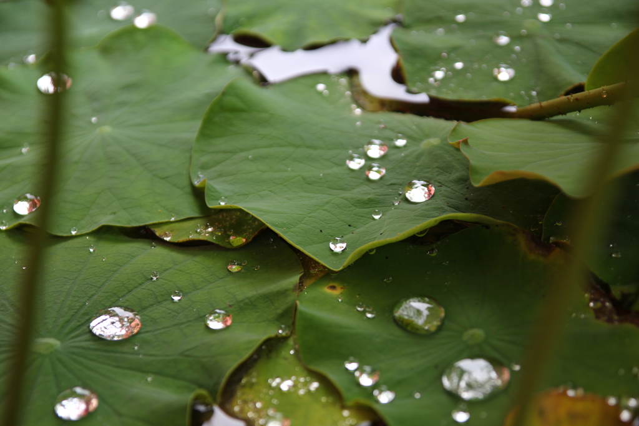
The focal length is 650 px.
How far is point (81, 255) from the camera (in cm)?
31.6
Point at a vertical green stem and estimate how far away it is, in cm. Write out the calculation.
Pixel: (577, 268)
Edge pixels: (515, 425), (628, 102)
Apparent size = sqrt((628 - 515)^2 + (425 - 102)^2) = 342 px
Actual size ≈ 9.3 cm
Distance from the camera = focal length * actual size / apparent size = 650 * 9.3 / 342 = 17.7 cm
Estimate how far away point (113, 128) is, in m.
0.374
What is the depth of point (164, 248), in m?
0.317
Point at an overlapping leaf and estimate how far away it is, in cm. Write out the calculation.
Pixel: (316, 176)
Edge pixels: (196, 140), (543, 212)
Apparent size = sqrt((543 - 196)^2 + (212 - 140)^2) = 354 px
Actual size ≈ 18.2 cm
Distance from the camera = focal length * actual size / apparent size = 650 * 18.2 / 354 = 33.4 cm
